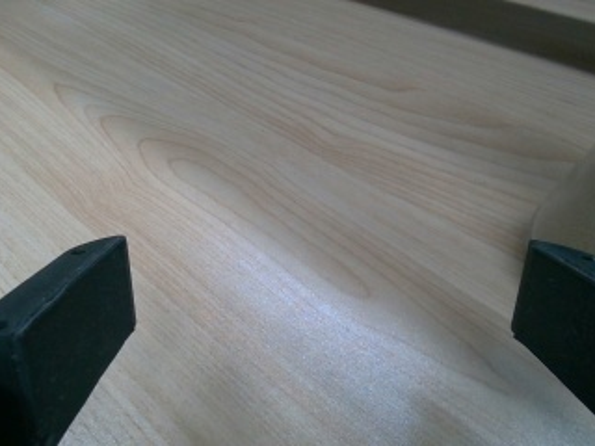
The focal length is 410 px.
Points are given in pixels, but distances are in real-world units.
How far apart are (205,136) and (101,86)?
0.268ft

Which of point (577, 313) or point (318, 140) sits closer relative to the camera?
point (577, 313)

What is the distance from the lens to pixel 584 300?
2.87 inches

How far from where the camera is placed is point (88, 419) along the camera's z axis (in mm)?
115

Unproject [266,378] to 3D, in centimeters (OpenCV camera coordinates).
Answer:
(-1.0, 4.9, 12.7)

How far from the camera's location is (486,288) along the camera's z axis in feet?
0.50

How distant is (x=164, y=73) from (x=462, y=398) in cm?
23.2

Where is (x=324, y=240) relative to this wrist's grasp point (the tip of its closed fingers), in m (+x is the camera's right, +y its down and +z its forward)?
(0.005, 0.001, 0.053)

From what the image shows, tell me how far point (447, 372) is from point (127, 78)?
231mm

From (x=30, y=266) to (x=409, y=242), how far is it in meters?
0.15

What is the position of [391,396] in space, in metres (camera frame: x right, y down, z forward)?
(0.029, 0.054, 0.125)

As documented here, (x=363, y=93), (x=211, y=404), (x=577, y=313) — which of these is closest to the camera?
(x=577, y=313)

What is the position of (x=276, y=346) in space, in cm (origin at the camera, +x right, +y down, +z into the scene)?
(-0.7, 4.1, 13.4)

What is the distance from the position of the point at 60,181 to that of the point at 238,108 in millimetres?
98

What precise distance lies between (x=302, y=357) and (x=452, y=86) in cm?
19.9

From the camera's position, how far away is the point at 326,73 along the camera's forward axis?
0.837 ft

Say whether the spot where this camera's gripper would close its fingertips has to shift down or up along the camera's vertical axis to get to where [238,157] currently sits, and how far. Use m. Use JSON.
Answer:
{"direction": "up", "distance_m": 0.039}

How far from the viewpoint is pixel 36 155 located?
191 mm

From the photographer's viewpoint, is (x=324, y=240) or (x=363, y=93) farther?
(x=363, y=93)

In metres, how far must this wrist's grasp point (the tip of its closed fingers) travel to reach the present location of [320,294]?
0.04

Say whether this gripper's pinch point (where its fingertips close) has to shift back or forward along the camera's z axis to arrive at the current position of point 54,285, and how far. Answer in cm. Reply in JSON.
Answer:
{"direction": "back", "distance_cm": 4.5}

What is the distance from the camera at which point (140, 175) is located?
185 mm

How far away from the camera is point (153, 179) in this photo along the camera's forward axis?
18.4 cm

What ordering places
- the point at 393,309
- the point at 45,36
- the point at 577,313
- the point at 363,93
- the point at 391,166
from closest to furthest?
the point at 577,313
the point at 393,309
the point at 391,166
the point at 363,93
the point at 45,36

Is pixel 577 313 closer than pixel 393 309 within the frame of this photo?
Yes

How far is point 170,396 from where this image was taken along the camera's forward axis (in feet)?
0.40

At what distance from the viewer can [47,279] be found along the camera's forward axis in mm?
70
